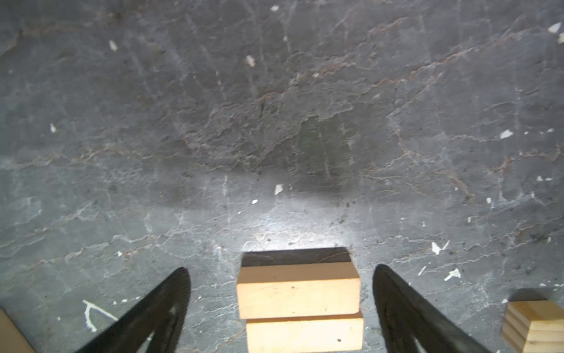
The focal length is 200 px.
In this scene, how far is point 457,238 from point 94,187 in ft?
0.762

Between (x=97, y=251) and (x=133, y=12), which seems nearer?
(x=133, y=12)

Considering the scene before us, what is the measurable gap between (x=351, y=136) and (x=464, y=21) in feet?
0.258

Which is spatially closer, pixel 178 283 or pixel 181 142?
pixel 178 283

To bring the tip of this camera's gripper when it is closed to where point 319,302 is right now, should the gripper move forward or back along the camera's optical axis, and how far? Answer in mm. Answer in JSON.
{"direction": "forward", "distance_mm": 28}

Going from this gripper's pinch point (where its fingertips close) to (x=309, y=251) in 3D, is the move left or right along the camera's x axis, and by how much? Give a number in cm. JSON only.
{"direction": "right", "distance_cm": 1.9}

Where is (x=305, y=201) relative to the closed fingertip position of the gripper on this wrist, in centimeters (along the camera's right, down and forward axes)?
(1.5, -3.1, 2.9)

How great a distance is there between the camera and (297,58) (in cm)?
10.7

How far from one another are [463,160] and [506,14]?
7.3 centimetres

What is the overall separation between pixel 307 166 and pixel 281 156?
1.7cm

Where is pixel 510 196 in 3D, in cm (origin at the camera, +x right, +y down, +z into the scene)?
(14.4, 1.8, 12.4)

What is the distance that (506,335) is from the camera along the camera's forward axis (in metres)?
0.143

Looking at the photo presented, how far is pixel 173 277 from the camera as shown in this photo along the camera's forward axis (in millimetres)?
86

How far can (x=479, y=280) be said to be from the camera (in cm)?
13.7

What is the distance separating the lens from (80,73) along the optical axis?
107 millimetres

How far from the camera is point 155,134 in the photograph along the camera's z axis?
11.4 cm

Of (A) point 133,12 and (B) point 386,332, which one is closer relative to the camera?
(B) point 386,332

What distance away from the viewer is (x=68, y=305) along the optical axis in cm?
13.8

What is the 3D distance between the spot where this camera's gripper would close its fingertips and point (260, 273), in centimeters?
3.6

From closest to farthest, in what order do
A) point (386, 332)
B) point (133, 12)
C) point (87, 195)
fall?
1. point (386, 332)
2. point (133, 12)
3. point (87, 195)

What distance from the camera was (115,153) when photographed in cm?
11.6

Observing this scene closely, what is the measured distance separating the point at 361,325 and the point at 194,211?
126mm

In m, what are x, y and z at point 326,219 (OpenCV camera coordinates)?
(0.029, 0.031, 0.126)

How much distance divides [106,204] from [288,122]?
122 mm

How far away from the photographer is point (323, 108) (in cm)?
11.2

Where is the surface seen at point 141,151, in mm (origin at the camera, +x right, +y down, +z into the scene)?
(-83, -8, 116)

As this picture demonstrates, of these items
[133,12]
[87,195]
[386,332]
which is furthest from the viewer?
[87,195]
